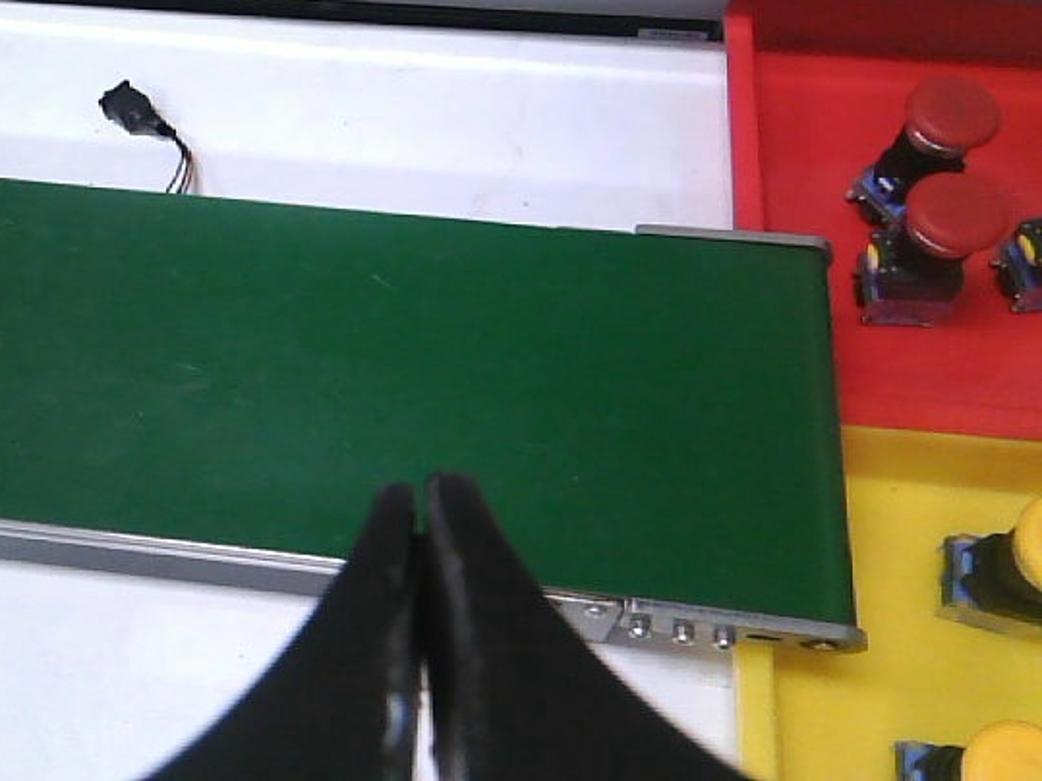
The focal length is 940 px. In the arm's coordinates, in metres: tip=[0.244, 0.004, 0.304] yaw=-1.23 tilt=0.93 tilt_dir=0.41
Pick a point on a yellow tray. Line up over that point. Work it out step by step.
Yellow tray: pixel (824, 718)
Spot straight below the gripper: (504, 768)
Error right in the picture: about 0.117 m
Error up in the picture: about 0.020 m
Picture right, in the arm's axes = (cos(yaw), sin(yaw)) = (cos(-1.23), sin(-1.23)) = (0.334, -0.942)
Picture up, in the arm's axes = (-sin(yaw), cos(yaw)) = (0.942, 0.334)
Move = error right * picture right + error up * picture up = 0.117 * (0.334, -0.942) + 0.020 * (0.942, 0.334) = (0.058, -0.104) m
Target = tip + move = (0.244, 0.004) + (0.058, -0.104) = (0.302, -0.100) m
Length of the move = sqrt(0.058^2 + (-0.104)^2) = 0.119 m
Lined up already (within 0.02 m)? 0.119 >= 0.02, so no
